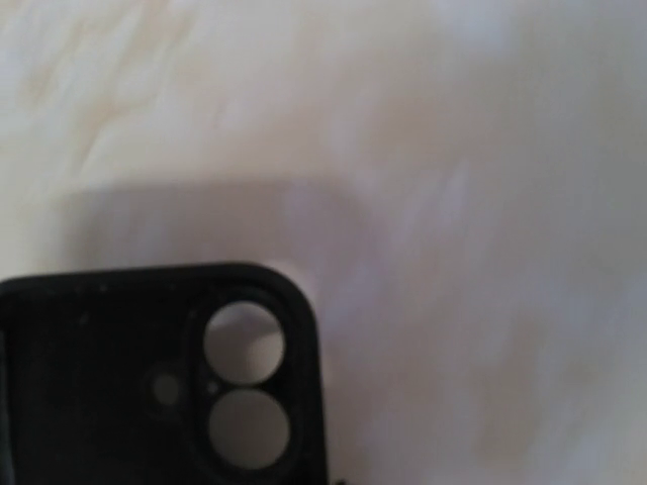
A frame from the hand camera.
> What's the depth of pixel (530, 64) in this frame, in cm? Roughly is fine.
Roughly 11 cm.
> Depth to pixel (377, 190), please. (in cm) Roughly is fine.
Roughly 11 cm.
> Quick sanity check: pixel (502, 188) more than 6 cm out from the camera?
Yes.
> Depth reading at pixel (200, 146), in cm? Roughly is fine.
Roughly 12 cm.
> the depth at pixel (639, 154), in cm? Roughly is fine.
Roughly 10 cm.
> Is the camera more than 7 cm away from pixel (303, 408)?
Yes.
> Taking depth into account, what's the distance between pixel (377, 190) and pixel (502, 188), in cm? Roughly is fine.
Roughly 3 cm.
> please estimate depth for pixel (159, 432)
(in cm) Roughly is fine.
Roughly 11 cm.
